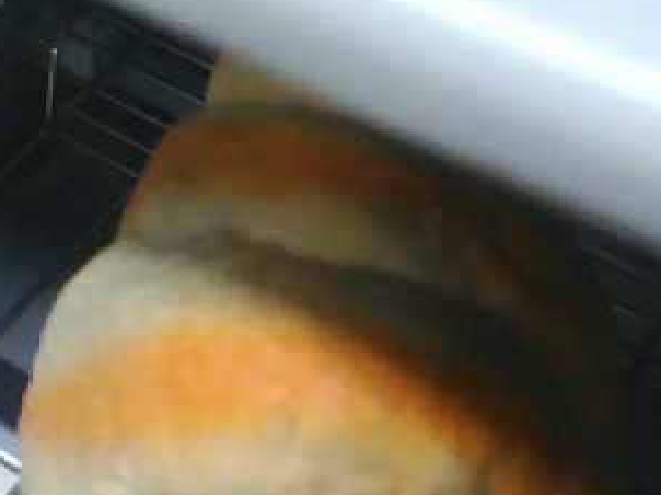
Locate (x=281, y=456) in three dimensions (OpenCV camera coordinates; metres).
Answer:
(-0.005, 0.019, 0.099)

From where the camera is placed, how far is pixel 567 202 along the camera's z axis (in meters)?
0.07

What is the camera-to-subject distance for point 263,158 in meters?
0.12

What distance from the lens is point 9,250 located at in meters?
0.24

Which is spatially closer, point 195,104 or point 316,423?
point 316,423

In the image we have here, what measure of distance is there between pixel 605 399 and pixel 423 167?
0.112 ft

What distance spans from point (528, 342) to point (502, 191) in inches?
0.76

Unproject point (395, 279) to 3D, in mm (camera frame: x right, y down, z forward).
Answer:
(7, 3, 112)

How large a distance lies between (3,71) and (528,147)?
0.23 meters

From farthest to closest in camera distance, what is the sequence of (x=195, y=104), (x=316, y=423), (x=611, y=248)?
(x=195, y=104), (x=611, y=248), (x=316, y=423)

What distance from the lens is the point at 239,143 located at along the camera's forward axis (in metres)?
0.12

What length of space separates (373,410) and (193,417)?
0.02 m

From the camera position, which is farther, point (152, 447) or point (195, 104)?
point (195, 104)

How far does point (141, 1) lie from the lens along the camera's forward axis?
7.0cm

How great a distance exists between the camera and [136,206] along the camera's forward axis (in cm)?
12.6

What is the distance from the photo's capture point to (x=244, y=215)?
0.12 metres

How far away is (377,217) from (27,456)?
0.05 metres

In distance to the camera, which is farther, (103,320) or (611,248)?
(611,248)

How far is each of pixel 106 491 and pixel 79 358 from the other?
15 millimetres

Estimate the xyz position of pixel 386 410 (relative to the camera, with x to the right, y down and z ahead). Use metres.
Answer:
(0.005, 0.015, 0.099)

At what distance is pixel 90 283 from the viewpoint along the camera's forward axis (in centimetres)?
12.0

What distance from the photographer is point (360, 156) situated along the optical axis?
119mm

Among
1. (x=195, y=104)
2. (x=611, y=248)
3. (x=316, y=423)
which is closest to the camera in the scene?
(x=316, y=423)
